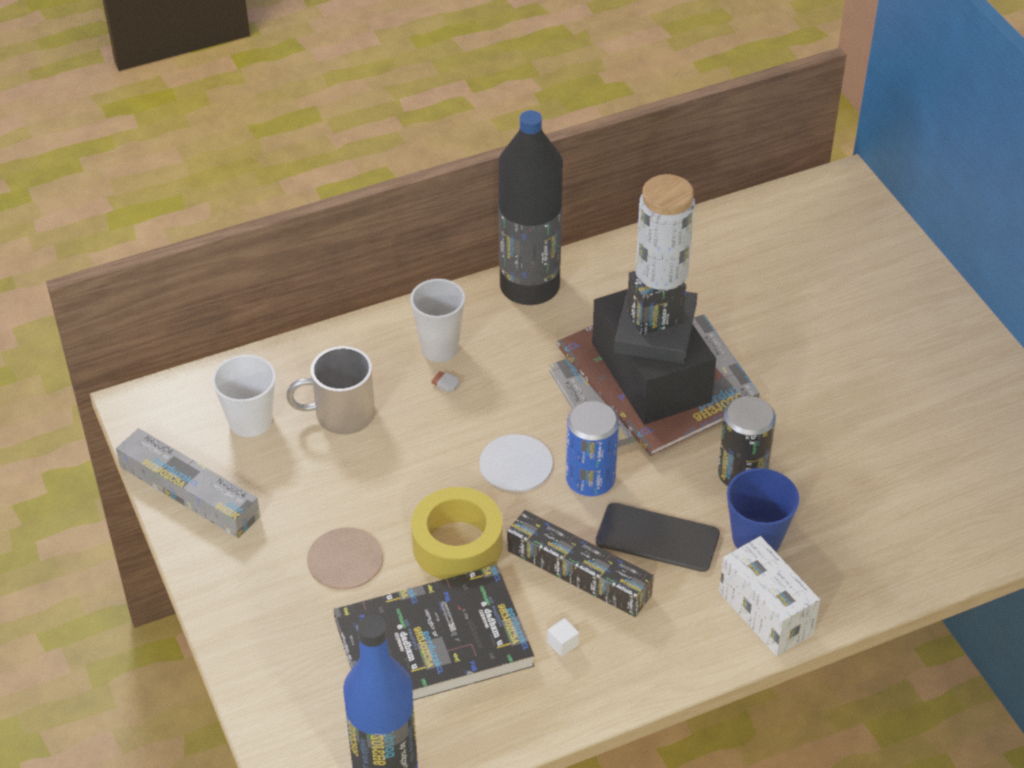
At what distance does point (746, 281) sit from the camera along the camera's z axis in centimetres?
283.4

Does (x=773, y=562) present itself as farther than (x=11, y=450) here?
No

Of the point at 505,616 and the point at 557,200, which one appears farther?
the point at 557,200

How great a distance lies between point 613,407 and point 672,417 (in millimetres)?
81

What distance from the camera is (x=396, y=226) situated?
2850mm

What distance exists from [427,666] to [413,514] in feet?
0.711

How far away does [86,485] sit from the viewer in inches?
135.77

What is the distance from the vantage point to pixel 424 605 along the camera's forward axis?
2.420 metres

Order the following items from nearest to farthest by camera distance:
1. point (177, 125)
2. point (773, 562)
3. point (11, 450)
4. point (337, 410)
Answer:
point (773, 562), point (337, 410), point (11, 450), point (177, 125)

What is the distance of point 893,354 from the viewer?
273.5 centimetres

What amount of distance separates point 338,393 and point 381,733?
0.575 m

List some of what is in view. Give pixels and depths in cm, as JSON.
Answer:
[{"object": "phone", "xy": [657, 537], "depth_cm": 250.9}, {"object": "block", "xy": [563, 637], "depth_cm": 238.2}]

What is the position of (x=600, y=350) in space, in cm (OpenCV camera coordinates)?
(12.2, -4.6, 269.3)

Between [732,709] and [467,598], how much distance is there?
2.803 feet

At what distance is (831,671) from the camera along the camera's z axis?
3.181 m

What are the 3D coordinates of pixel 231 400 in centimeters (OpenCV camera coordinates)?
(-36.8, 2.2, 256.6)

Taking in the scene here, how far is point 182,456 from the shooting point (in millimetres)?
2561

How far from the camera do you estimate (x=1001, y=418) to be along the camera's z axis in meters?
2.654
